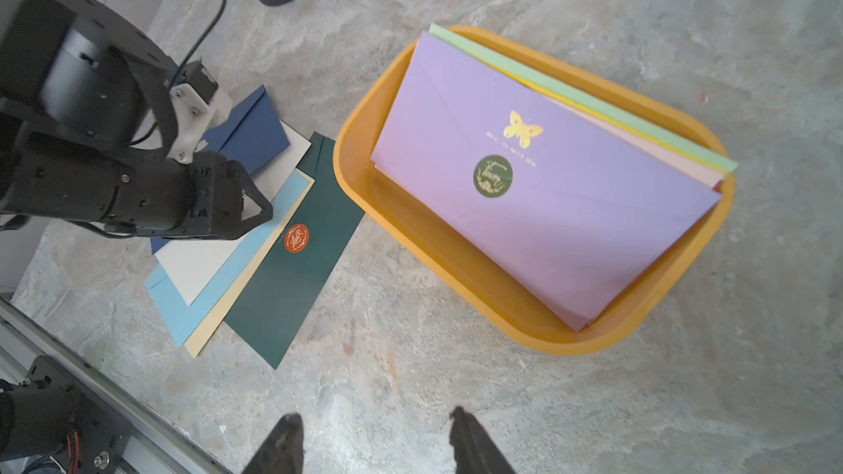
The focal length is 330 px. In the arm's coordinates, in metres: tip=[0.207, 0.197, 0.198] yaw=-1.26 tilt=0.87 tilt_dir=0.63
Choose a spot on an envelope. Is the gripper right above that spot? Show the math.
Envelope: pixel (564, 202)
Going straight down, the gripper lands at: (460, 391)
Offset right in the image ~ 0.084 m
Offset up in the image ~ 0.112 m
Image right, in the arm's axes = (cos(yaw), sin(yaw)) = (cos(-1.26), sin(-1.26)) = (0.306, -0.952)
Image up, in the arm's axes = (-sin(yaw), cos(yaw)) = (0.952, 0.306)
Move = offset right * image right + offset up * image up = 0.084 * (0.306, -0.952) + 0.112 * (0.952, 0.306) = (0.132, -0.046) m
Goal = tip + move = (0.207, 0.197) + (0.132, -0.046) = (0.339, 0.151) m
Distance to move = sqrt(0.132**2 + (-0.046)**2) = 0.140 m
Lined up (within 0.02 m)? 0.140 >= 0.02, so no
